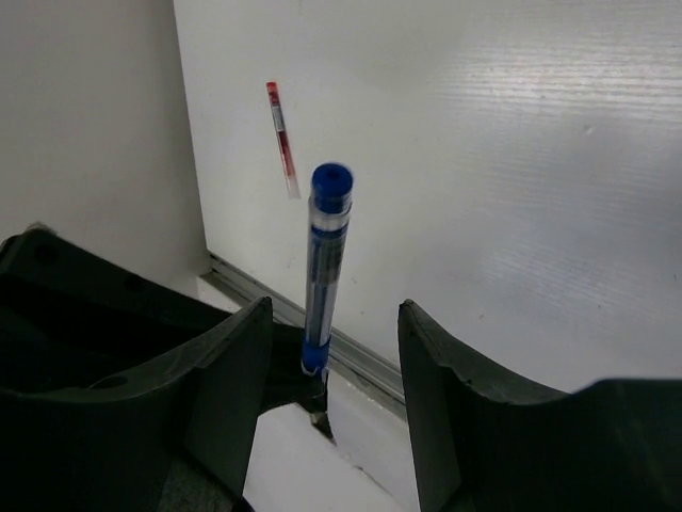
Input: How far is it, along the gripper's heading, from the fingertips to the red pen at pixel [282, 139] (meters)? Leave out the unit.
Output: 0.356
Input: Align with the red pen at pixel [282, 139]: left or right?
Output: left
